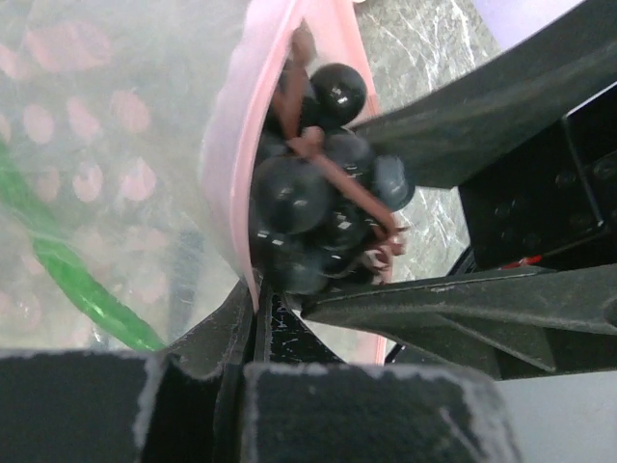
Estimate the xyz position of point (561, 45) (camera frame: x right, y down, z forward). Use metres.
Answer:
(0.072, -0.053, 0.123)

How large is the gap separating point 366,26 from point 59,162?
374 millimetres

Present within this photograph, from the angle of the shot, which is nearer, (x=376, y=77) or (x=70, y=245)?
(x=70, y=245)

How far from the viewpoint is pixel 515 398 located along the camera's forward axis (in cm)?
55.7

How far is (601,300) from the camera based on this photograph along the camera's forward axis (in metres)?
0.100

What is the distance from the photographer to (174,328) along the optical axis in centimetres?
36.5

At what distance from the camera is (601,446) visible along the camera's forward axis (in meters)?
0.630

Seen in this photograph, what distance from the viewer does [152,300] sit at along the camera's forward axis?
1.179 ft

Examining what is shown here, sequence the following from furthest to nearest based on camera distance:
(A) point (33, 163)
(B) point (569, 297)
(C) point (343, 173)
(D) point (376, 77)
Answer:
(D) point (376, 77), (A) point (33, 163), (C) point (343, 173), (B) point (569, 297)

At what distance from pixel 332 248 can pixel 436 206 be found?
42.5cm

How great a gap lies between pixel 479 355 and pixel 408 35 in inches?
19.16

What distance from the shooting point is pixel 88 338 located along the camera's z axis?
1.091 feet

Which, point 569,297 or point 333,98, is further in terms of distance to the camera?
point 333,98

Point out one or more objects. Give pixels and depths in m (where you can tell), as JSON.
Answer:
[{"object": "zipper", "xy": [225, 174]}, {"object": "zip-top bag", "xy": [66, 193], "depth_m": 0.335}]

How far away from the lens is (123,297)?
13.72 inches

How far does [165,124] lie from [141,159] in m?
0.039

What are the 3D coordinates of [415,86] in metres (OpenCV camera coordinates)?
(0.133, -0.181, 0.529)

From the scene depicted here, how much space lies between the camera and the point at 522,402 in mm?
562
